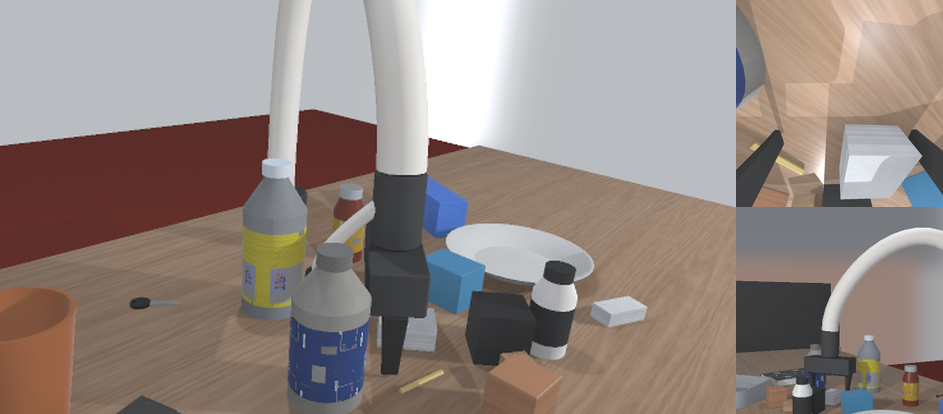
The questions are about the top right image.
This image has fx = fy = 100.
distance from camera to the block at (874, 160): 5.9 centimeters.
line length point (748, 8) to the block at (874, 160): 9.7 centimeters.
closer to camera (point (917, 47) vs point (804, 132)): Point (917, 47).
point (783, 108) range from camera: 6.9 centimeters.
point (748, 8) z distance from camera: 4.4 centimeters.
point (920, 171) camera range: 11.9 centimeters.
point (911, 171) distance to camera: 11.8 centimeters.
